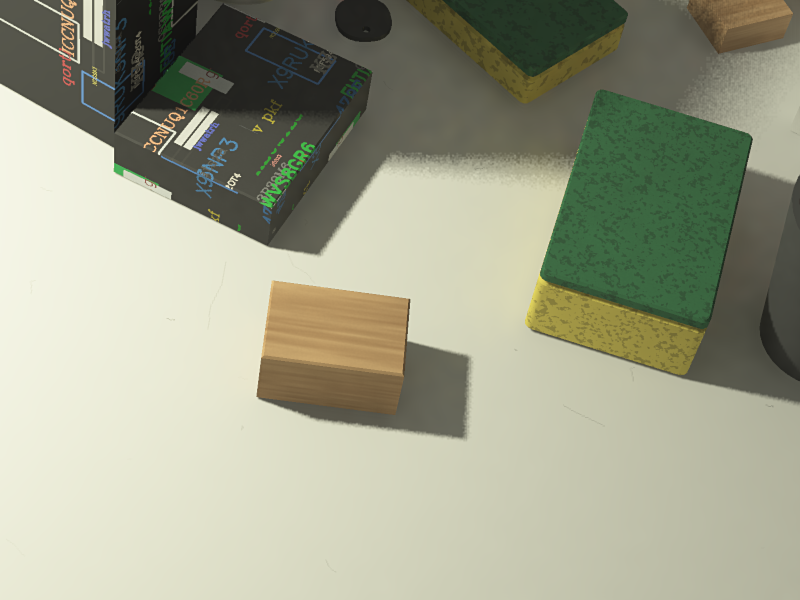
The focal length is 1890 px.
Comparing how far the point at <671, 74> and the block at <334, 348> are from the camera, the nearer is the block at <334, 348>.
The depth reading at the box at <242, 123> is 80.5cm.
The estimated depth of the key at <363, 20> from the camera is 88.5cm.
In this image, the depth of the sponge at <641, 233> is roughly 78.0cm.
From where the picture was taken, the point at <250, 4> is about 88.5cm away.
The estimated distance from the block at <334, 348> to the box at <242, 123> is 12.3cm.
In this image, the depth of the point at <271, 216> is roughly 78.6cm.
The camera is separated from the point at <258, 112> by 81.0cm.
